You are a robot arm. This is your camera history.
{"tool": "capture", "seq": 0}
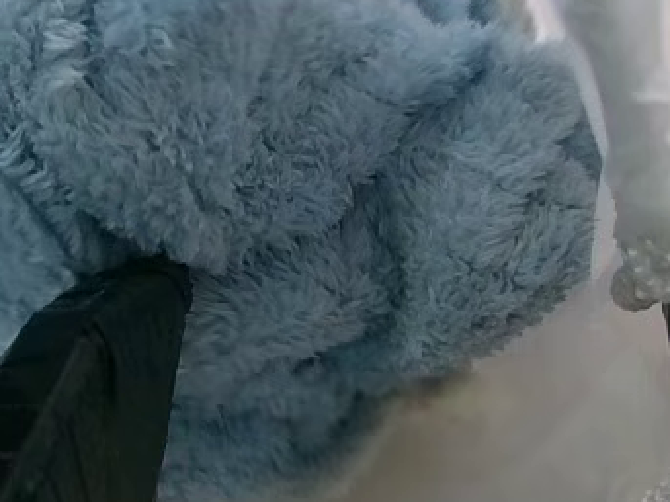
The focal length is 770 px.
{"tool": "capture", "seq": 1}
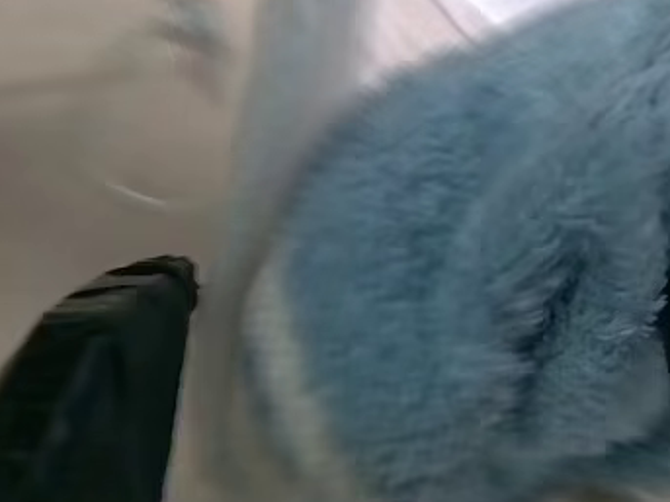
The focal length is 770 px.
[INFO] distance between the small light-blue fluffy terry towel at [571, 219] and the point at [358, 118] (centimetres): 2.8
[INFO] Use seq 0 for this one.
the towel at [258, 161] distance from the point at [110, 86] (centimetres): 1.9
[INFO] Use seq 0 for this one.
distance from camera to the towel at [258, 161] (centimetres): 9.2
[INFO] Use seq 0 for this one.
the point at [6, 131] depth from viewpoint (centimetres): 8.5
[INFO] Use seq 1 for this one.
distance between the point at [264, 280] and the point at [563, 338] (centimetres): 3.5
